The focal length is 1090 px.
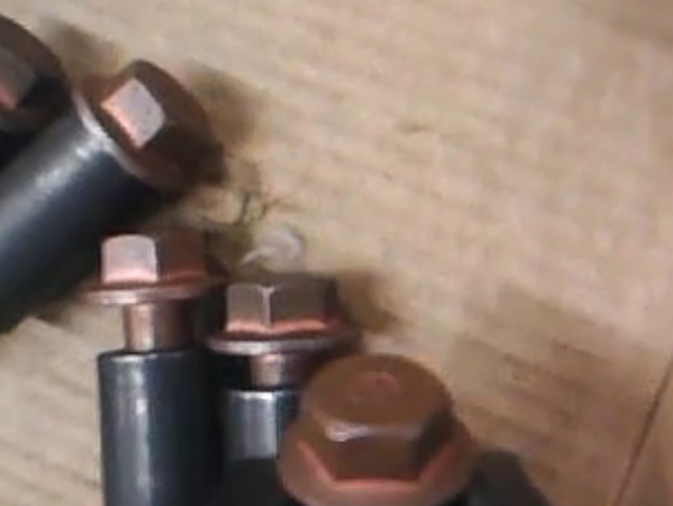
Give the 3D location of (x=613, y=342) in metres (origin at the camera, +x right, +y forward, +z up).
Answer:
(0.038, 0.148, -0.012)

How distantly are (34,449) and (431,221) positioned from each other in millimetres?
72

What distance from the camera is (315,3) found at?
16.0 cm

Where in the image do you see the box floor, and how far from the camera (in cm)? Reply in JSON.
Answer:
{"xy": [547, 81], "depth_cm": 15.0}

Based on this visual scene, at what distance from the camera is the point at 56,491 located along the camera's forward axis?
0.565ft

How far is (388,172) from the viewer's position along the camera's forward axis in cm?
15.7

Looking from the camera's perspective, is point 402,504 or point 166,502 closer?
point 402,504

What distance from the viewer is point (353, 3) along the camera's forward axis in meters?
0.158

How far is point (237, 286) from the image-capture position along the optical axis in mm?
148

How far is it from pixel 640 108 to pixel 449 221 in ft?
0.100

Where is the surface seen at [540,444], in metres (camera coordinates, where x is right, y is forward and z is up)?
(0.028, 0.151, -0.027)

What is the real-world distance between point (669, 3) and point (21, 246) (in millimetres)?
95

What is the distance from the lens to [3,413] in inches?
6.88

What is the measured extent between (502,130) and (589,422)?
42mm

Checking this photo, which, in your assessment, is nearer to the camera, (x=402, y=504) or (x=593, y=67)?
(x=402, y=504)

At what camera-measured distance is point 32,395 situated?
17.3cm

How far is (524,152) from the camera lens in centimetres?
15.1
